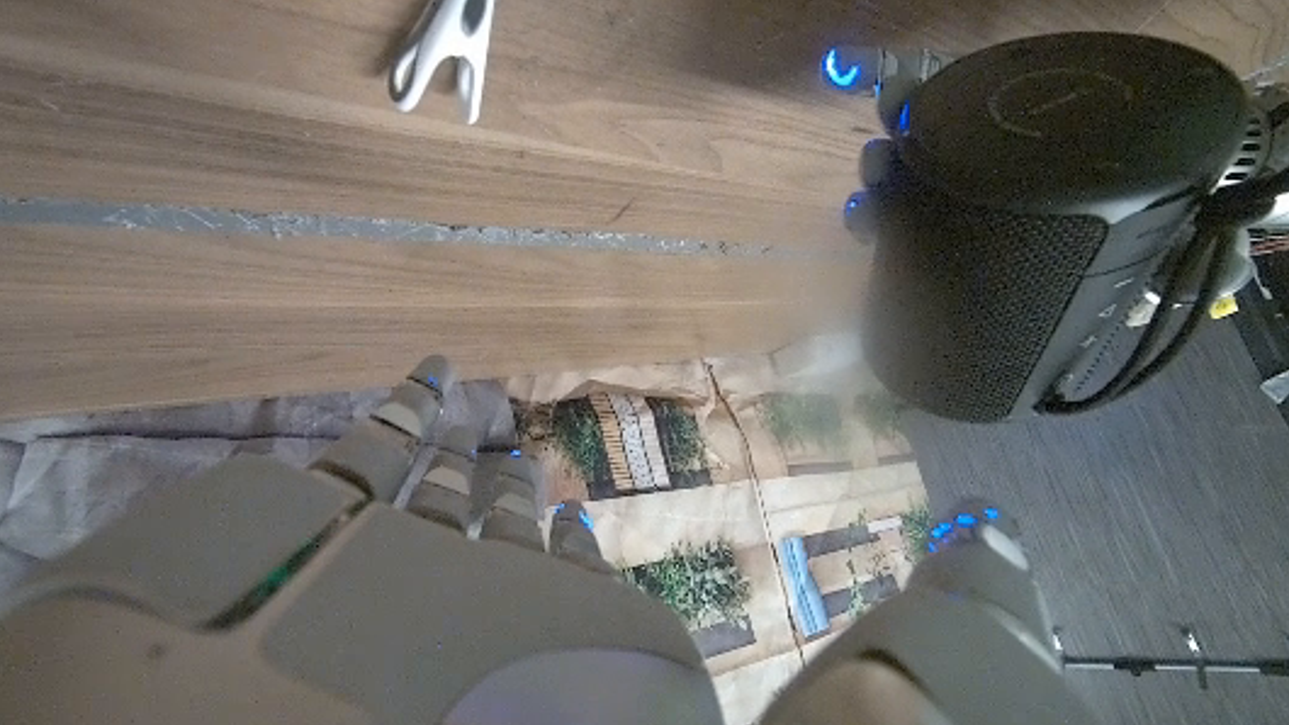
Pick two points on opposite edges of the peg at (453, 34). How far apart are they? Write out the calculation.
Actual size ≈ 2.7 cm
Edge pixels: (414, 29), (489, 39)
Size in pixels = √((489 − 414)² + (39 − 29)²) = 76 px
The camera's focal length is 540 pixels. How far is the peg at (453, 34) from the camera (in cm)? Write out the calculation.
Depth = focal length × actual size / size in pixels = 540 × 2.7 / 76 = 19.2 cm
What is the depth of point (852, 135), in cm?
35.7
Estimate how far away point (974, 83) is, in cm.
17.0
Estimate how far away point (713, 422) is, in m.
0.760
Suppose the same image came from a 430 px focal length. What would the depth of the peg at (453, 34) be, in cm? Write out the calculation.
Depth = focal length × actual size / size in pixels = 430 × 2.7 / 76 = 15.3 cm
